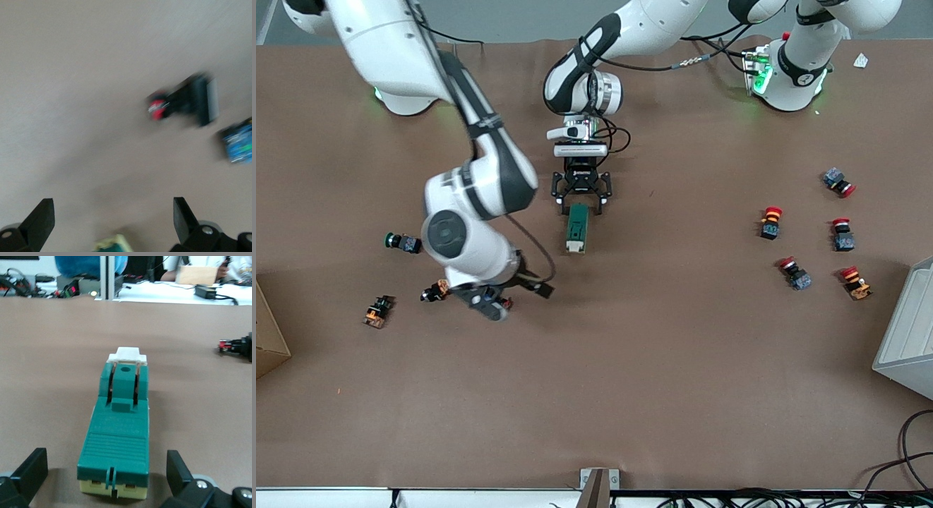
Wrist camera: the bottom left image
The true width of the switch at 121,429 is 0.042 metres.
